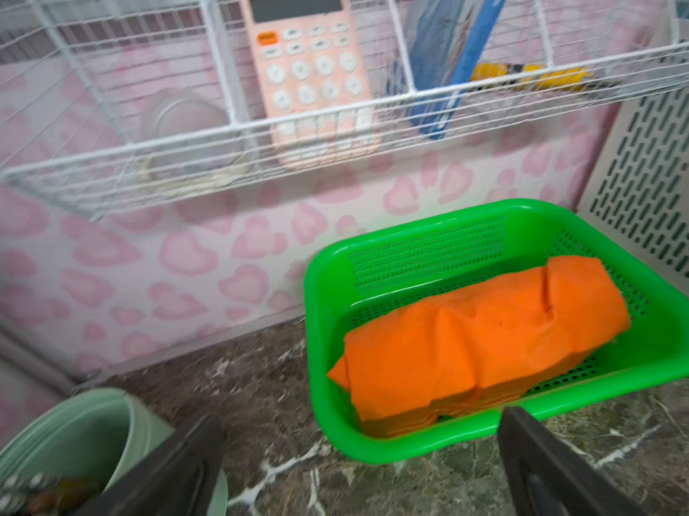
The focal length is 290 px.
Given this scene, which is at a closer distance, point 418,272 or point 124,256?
point 124,256

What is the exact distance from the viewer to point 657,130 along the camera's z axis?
0.36m

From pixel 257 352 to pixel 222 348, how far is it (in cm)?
6.1

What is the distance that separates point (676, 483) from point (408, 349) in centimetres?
26.6

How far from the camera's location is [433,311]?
30.6cm

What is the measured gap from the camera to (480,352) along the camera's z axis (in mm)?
276

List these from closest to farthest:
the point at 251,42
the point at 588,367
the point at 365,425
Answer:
the point at 251,42, the point at 365,425, the point at 588,367

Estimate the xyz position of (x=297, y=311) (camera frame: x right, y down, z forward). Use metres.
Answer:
(-0.076, 0.083, 0.483)

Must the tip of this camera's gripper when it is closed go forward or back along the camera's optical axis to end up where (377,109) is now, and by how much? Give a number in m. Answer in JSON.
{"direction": "forward", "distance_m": 0.106}

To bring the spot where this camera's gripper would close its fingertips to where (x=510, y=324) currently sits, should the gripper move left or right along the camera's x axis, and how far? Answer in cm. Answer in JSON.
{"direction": "right", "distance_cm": 16.3}

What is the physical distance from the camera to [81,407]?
246 mm

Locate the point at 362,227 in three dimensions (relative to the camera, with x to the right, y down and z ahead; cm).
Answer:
(2.8, -4.2, 42.6)

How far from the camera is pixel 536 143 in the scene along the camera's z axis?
0.42 meters

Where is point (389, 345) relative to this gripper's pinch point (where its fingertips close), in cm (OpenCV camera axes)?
(4.0, 3.4, 19.8)

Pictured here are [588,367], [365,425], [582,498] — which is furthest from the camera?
[588,367]

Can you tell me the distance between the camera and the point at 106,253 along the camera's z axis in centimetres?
36.5

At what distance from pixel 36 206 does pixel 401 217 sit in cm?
41.9

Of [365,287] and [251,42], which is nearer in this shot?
[251,42]

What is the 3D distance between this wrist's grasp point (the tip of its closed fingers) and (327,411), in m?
0.18

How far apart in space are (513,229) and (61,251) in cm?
58.7

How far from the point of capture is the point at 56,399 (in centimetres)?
43.3

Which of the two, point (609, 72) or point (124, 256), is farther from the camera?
point (124, 256)

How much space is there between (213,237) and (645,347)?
50.4cm

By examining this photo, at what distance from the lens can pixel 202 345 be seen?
46.8 centimetres

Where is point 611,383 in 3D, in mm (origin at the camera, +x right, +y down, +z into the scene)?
(224, 99, 228)

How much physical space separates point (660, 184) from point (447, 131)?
38.5 cm

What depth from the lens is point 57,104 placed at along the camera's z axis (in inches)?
11.18
